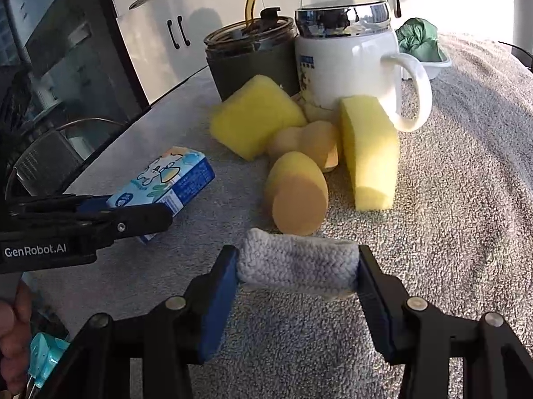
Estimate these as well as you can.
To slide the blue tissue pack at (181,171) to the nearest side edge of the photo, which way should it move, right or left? Left.
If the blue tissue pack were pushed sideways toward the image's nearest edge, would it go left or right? Left.
